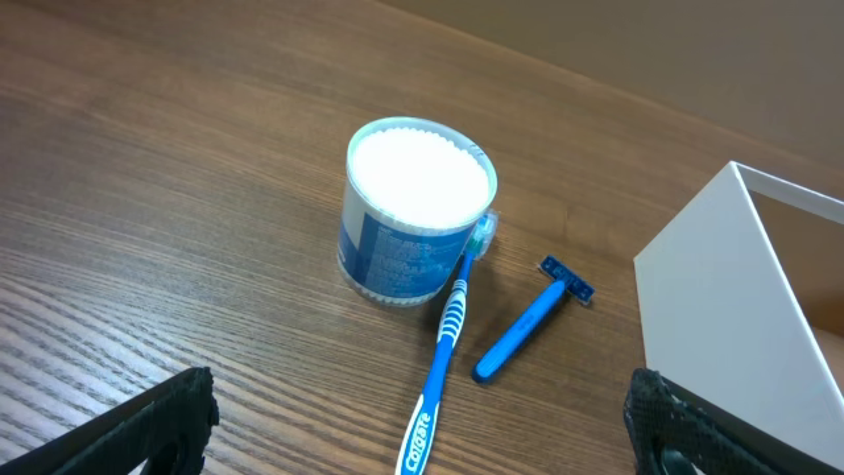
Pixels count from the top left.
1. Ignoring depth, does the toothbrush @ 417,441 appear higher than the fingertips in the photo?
No
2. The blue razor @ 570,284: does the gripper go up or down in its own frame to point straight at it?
Down
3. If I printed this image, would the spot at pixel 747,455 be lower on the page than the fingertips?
Yes
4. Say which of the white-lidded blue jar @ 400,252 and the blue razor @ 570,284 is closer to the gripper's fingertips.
The white-lidded blue jar
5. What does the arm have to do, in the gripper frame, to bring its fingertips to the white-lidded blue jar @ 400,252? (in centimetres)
1.2 cm left, 3.3 cm down, 12.6 cm forward
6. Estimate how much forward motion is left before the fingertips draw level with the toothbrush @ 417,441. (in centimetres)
7.5 cm
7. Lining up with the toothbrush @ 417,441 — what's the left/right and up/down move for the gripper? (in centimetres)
0.2 cm left, 11.1 cm down
